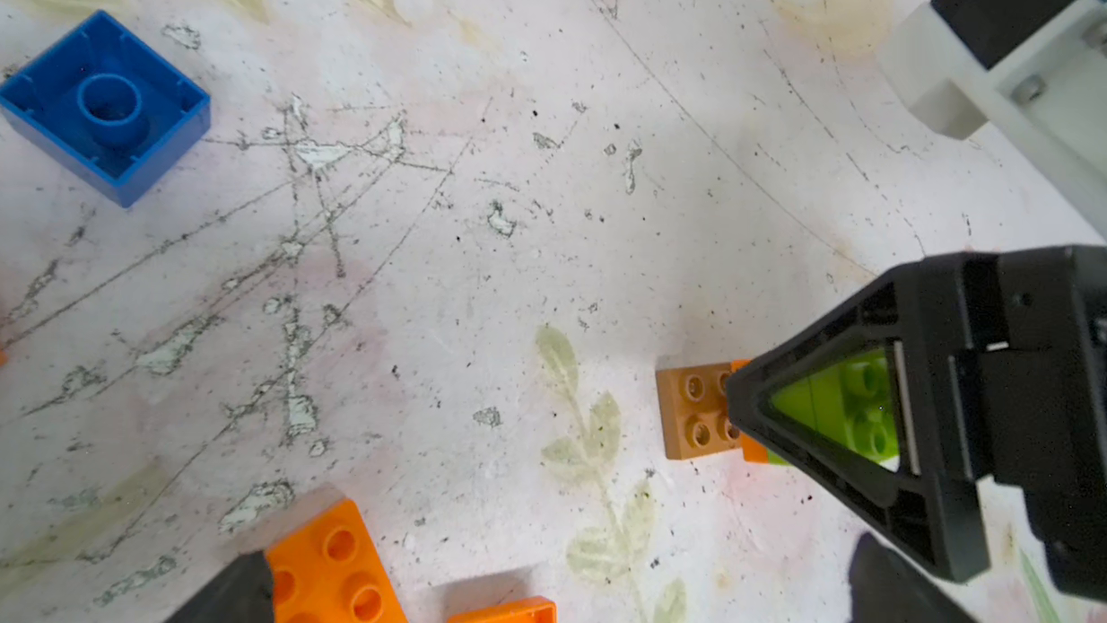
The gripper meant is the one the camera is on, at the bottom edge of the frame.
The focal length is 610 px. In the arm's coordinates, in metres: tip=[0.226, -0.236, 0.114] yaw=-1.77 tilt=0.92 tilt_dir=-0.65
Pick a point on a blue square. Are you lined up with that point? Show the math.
Blue square: at (102, 108)
Spot straight below the gripper: (396, 532)
Error right in the picture ≈ -0.089 m
Error up in the picture ≈ 0.099 m
Picture right, in the arm's axes = (cos(yaw), sin(yaw)) = (cos(-1.77), sin(-1.77)) = (-0.198, -0.980)
Picture up, in the arm's axes = (-sin(yaw), cos(yaw)) = (0.980, -0.198)
Move = error right × picture right + error up × picture up = -0.089 × (-0.198, -0.980) + 0.099 × (0.980, -0.198) = (0.115, 0.068) m
Goal = tip + move = (0.226, -0.236) + (0.115, 0.068) = (0.341, -0.168) m
Length of the move = √(0.115² + 0.068²) = 0.134 m
Lined up (within 0.02 m)? 0.134 ≥ 0.02, so no
